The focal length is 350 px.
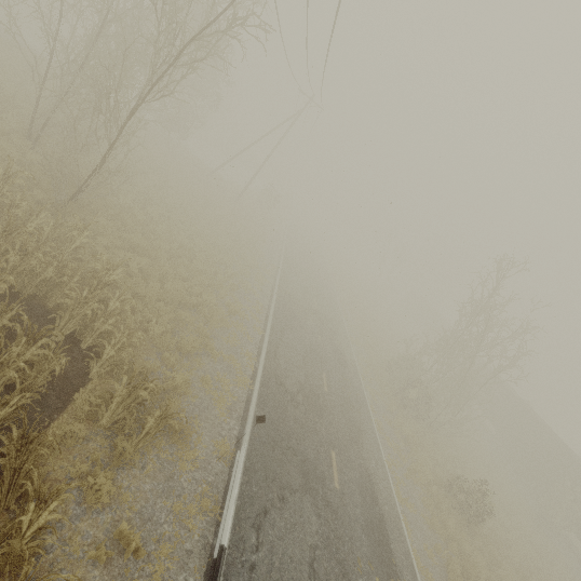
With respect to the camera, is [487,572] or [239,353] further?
[487,572]

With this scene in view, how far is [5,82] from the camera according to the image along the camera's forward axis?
15894 millimetres

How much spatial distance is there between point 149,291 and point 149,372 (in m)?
3.27

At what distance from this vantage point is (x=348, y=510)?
11100mm

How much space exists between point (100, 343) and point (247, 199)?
3359 centimetres

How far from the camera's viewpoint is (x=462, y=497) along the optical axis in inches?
680

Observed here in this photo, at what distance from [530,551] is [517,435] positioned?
14900mm

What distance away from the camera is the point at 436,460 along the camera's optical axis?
2035cm

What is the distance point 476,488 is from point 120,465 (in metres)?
16.9

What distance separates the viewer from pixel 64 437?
7.15 m

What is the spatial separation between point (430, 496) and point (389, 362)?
1045 cm

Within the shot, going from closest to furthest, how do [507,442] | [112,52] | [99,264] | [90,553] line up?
[90,553] < [99,264] < [112,52] < [507,442]

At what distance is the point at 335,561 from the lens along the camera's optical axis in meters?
9.22

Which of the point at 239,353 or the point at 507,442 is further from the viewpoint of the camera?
the point at 507,442

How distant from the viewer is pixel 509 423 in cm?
3394

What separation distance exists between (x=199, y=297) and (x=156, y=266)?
2.09 metres

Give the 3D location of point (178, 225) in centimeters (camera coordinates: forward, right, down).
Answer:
(1869, -601, -361)

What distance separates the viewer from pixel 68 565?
570cm

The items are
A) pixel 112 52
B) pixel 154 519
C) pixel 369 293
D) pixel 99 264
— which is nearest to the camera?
pixel 154 519

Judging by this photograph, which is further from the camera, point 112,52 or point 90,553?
point 112,52

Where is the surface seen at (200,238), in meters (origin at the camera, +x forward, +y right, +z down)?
(19.79, -5.13, -3.08)

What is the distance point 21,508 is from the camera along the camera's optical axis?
5.87m
